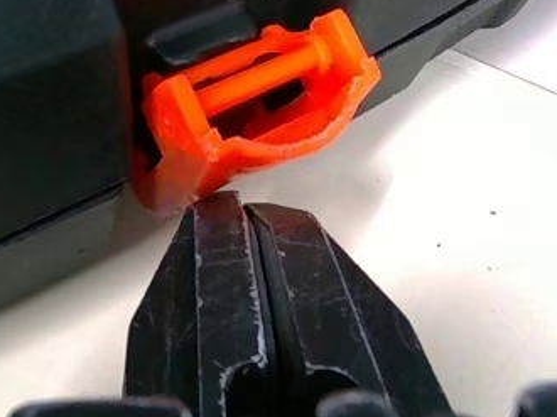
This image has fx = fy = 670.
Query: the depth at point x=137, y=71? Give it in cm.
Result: 9.2 cm
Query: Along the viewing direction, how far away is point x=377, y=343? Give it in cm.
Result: 7.1 cm
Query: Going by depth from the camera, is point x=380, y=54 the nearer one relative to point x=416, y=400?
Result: No
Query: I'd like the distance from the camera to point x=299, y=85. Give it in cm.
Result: 10.5 cm
